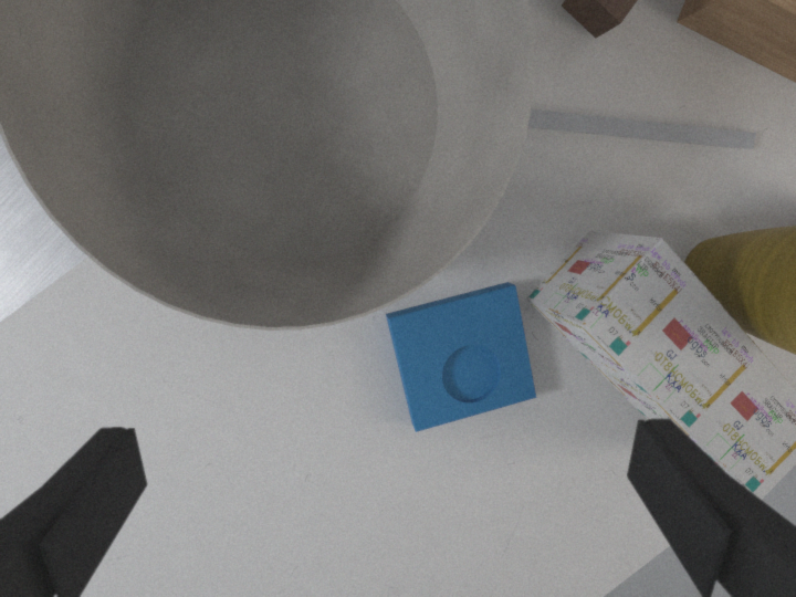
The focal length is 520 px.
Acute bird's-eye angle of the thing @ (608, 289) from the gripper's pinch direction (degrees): 44
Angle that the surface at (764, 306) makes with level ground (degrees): 85
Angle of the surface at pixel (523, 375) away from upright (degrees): 90
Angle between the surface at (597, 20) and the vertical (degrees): 0
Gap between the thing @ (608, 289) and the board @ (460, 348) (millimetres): 8
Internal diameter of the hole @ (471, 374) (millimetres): 31
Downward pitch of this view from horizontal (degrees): 77
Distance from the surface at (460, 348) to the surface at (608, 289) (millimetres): 79
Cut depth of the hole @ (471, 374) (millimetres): 4
